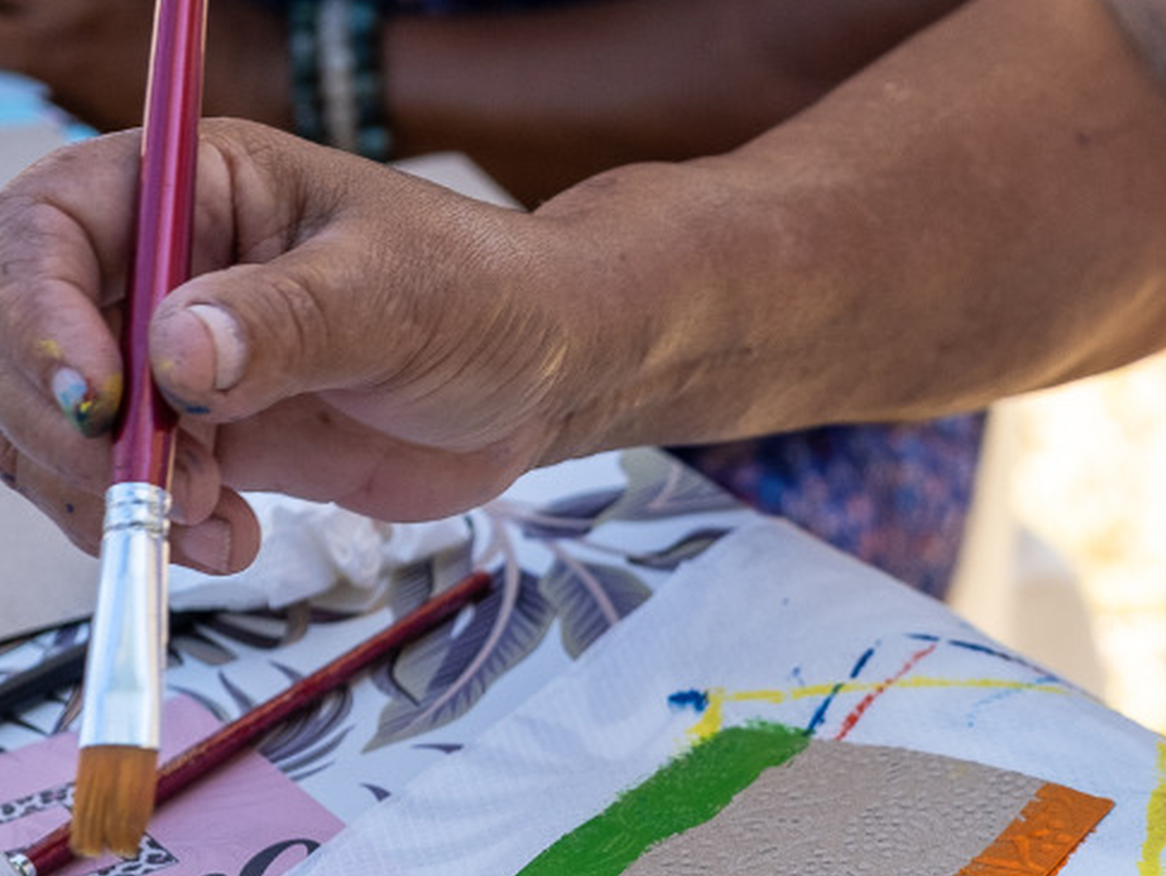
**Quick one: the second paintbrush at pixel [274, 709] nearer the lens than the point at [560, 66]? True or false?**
True.

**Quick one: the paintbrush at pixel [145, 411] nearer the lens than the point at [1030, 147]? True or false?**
True.

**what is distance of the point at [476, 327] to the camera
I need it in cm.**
75.2 cm.

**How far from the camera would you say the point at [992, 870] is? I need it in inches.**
28.5 in.

